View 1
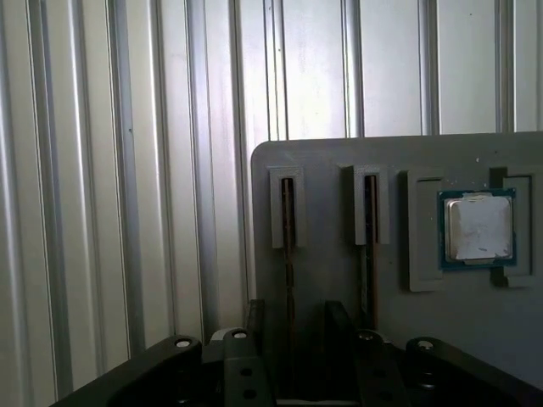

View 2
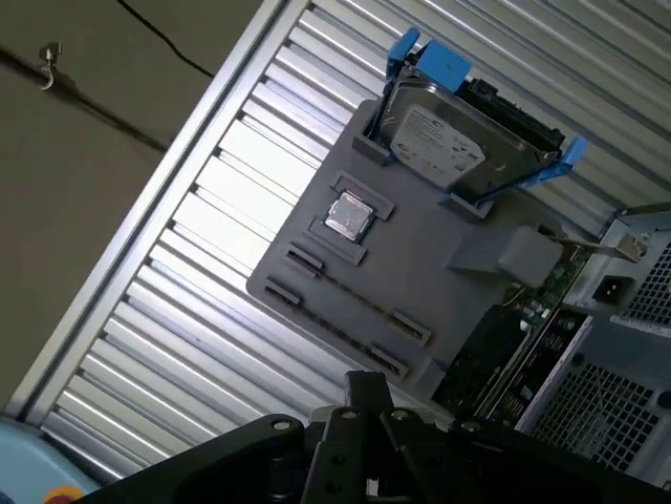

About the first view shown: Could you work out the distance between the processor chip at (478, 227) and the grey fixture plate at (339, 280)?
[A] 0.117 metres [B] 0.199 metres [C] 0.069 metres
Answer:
C
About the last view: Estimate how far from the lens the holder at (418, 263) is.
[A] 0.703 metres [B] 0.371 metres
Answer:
B
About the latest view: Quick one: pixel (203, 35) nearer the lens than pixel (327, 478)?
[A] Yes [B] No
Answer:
B
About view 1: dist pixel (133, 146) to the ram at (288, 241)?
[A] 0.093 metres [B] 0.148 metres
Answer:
A
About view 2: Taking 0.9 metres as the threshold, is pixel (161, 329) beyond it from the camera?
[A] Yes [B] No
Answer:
B
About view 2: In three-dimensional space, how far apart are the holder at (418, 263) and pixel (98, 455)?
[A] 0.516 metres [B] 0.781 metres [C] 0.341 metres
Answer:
C
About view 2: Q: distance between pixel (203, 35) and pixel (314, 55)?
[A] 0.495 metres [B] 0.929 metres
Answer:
B
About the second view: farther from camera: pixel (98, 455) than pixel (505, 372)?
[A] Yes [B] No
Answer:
A
